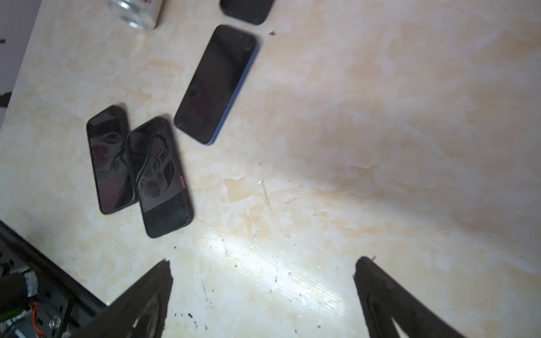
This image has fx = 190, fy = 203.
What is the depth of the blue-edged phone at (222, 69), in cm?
23.8
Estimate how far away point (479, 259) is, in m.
0.168
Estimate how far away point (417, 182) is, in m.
0.186
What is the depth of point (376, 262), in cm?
18.9
